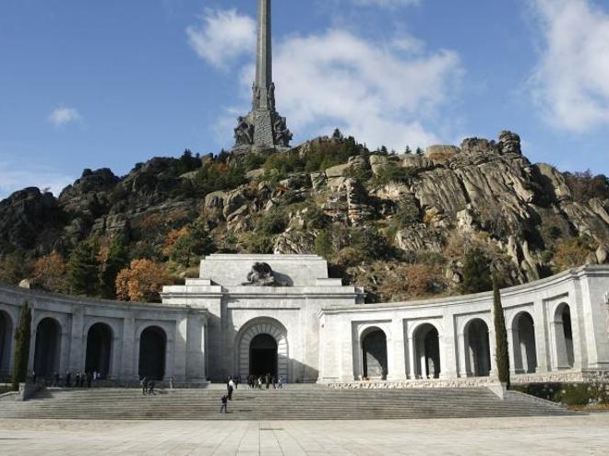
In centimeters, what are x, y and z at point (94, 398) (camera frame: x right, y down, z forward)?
(-1041, 848, 3205)

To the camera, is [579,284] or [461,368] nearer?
[579,284]

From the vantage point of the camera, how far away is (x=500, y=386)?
3385cm

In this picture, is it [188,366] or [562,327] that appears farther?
[188,366]

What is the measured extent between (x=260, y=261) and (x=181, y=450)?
37.8 m

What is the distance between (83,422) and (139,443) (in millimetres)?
11256

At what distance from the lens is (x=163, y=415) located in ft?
101

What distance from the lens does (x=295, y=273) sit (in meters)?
53.2

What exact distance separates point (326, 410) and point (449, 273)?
125ft

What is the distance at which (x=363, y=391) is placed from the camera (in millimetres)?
34622

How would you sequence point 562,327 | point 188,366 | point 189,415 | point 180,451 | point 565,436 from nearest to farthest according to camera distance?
point 180,451, point 565,436, point 189,415, point 562,327, point 188,366

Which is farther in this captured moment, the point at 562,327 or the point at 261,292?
the point at 261,292

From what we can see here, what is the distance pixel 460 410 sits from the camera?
105 ft

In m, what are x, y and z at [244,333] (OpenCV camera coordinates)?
(-4.55, 7.91, 49.22)

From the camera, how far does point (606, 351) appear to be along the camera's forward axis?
112ft

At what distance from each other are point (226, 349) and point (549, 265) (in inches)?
1620

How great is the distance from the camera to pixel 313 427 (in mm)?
24658

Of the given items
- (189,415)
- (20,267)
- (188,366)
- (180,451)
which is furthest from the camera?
(20,267)

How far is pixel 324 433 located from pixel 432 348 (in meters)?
27.9

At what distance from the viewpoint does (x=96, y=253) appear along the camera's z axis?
72.1 metres

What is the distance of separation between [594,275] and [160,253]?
179 ft

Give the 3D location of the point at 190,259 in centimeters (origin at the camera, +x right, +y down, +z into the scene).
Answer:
(-1304, 360, 7453)

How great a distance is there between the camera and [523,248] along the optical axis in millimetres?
75118
